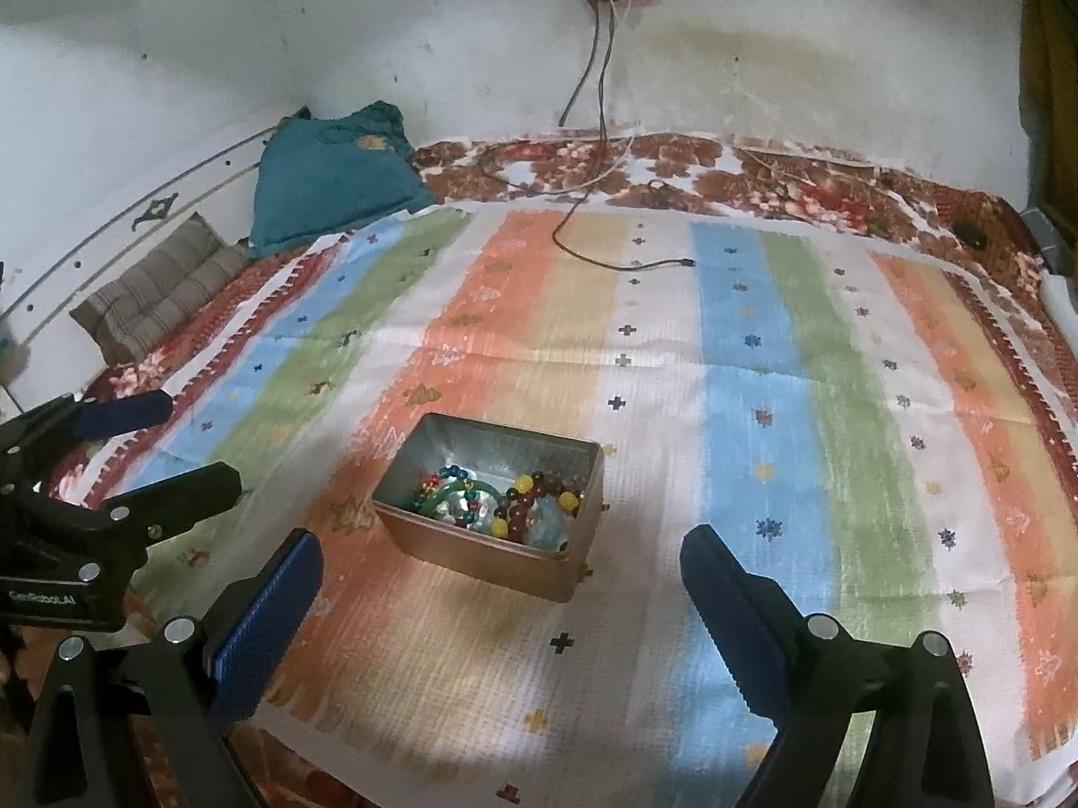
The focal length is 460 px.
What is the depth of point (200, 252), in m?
0.762
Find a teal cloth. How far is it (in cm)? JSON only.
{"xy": [326, 175], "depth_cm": 85.4}
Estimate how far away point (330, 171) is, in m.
0.860
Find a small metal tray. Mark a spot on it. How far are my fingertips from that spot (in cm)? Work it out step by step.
Where the fingertips would meet: at (512, 537), depth ≈ 12.9 cm
Small metal tray: at (495, 452), depth ≈ 34.7 cm
Ahead = object depth - fingertip depth = 34.7 - 12.9 = 21.8 cm
Right of the fingertips ≈ -1.1 cm
Down from the fingertips ≈ -0.5 cm
Distance = √(ahead² + right² + down²) = √(21.8² + (-1.1)² + (-0.5)²) = 21.8 cm
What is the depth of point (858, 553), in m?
0.262
